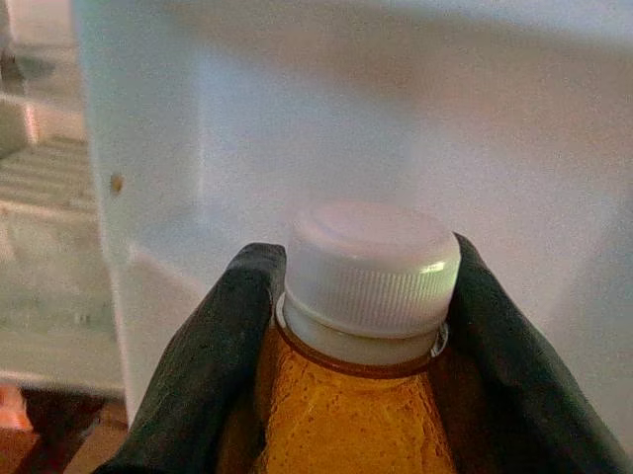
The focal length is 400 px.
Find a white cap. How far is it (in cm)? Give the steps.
Position in the image: (372, 271)
Edges: (287, 267), (449, 299)
Apparent span = √((449 - 287)² + (299 - 267)²) = 165 px
Real span ≈ 2.7 cm
Depth = focal length × real span / apparent span = 400 × 2.7 / 165 = 6.5 cm
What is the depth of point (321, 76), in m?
0.219
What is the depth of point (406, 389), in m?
0.066
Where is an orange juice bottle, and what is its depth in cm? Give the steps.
Position in the image: (354, 336)
Edges: (266, 336), (446, 340)
Apparent span = √((446 - 266)² + (340 - 336)²) = 180 px
Real span ≈ 3.1 cm
Depth = focal length × real span / apparent span = 400 × 3.1 / 180 = 6.9 cm
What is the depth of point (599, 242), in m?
0.181
